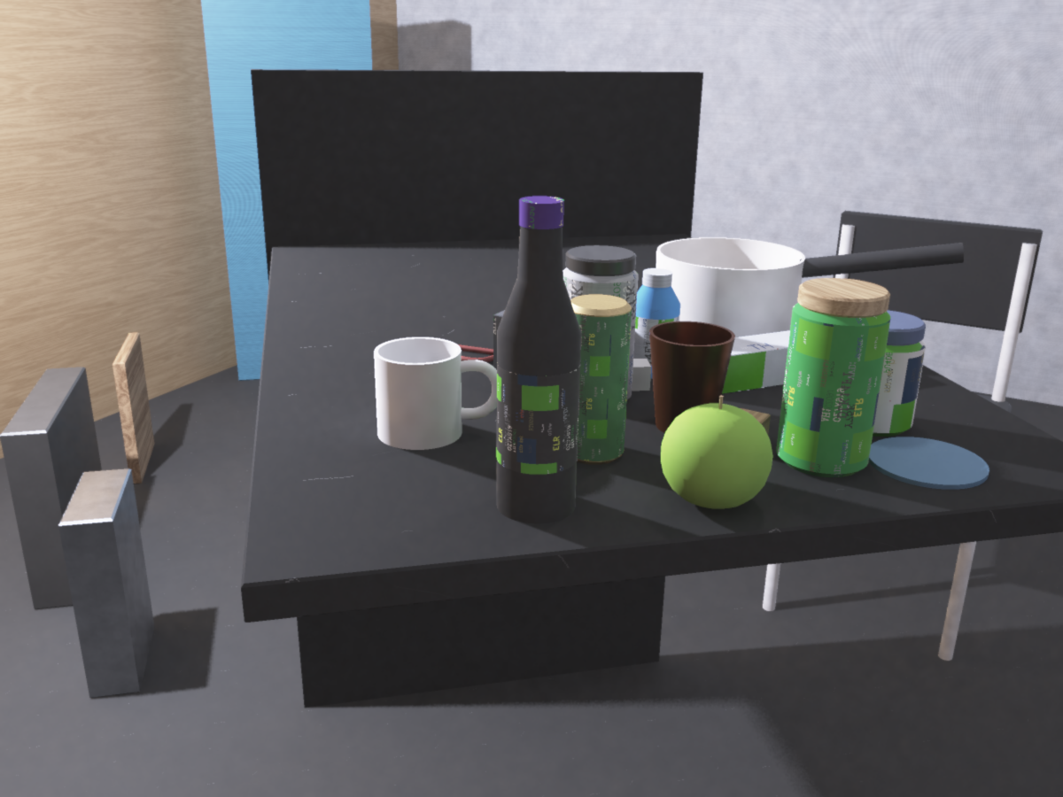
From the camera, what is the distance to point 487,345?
3.613 ft

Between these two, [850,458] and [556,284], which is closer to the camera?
[556,284]

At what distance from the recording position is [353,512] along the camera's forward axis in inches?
28.52

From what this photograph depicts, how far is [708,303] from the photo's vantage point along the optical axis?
108.0 cm

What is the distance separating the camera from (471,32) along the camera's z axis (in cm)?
407.7

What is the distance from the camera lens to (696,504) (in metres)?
0.726

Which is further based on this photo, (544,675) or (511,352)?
(544,675)

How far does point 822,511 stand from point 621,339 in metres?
0.203

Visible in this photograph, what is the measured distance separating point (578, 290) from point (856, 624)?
5.186 ft

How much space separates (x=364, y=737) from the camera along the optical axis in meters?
1.809

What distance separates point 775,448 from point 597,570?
243mm

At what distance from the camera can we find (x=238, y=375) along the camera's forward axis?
140.20 inches

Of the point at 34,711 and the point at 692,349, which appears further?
the point at 34,711

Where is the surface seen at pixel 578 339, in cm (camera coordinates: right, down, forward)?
(3.3, -4.1, 68.1)

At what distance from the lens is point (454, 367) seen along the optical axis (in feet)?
2.710

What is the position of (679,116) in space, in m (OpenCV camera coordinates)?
(0.249, -0.474, 1.631)

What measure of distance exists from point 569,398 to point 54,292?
2.749m
